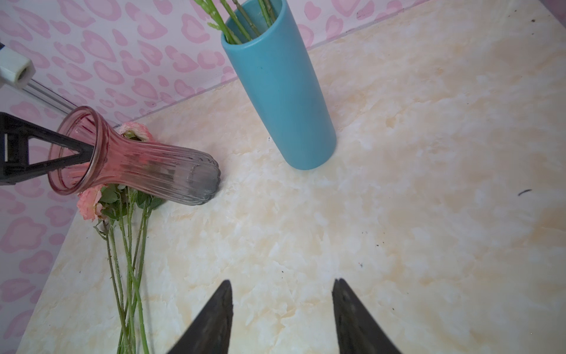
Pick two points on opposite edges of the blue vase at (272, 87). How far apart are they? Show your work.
True size ~ 7.8 cm
Edge pixels: (249, 98), (313, 69)
Size in pixels = sqrt((313 - 249)**2 + (98 - 69)**2) = 70 px
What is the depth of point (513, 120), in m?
0.259
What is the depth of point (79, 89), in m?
0.618
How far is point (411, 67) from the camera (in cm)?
34.7
